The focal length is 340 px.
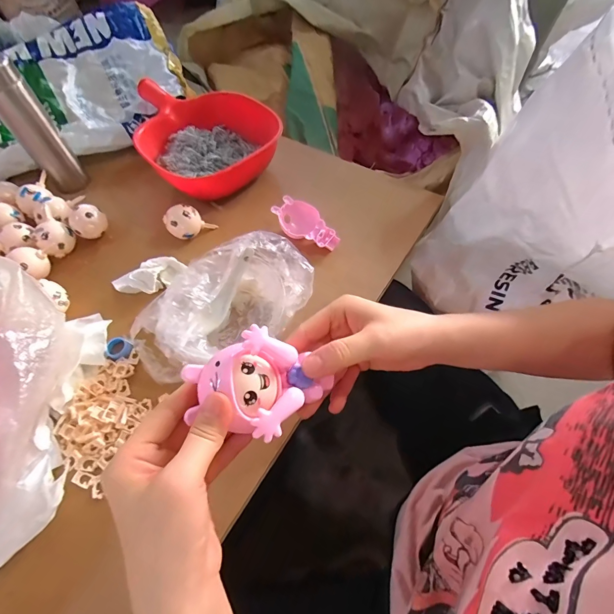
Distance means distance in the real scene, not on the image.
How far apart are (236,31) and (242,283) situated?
2.219ft

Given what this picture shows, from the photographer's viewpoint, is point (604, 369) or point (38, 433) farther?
point (38, 433)

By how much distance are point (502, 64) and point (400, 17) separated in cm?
29.4

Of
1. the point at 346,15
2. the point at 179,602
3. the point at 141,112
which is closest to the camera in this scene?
the point at 179,602

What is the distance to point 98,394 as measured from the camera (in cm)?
38.5

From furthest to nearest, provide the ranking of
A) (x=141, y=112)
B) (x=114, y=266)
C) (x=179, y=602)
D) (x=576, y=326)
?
(x=141, y=112)
(x=114, y=266)
(x=576, y=326)
(x=179, y=602)

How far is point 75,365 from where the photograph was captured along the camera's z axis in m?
0.393

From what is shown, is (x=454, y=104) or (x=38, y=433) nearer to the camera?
(x=38, y=433)

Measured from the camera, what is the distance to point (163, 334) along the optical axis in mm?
387

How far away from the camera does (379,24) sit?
71.6 centimetres

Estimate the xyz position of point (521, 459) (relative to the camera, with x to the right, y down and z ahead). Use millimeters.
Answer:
(138, 98, 218)

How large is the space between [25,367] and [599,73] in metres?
0.629

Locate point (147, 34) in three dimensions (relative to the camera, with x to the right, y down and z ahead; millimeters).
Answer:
(-362, -617, 768)

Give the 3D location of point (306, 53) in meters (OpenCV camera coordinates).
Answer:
(-0.002, -0.520, 0.695)

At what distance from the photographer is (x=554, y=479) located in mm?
191

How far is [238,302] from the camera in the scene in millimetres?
448

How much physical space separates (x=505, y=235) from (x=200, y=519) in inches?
18.18

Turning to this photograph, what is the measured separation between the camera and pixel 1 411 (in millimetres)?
310

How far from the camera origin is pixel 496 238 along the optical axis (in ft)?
1.523

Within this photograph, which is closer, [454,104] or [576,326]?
[576,326]

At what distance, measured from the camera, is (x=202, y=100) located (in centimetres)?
58.3

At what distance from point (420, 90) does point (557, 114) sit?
28.4 cm

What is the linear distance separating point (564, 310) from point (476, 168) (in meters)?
0.327
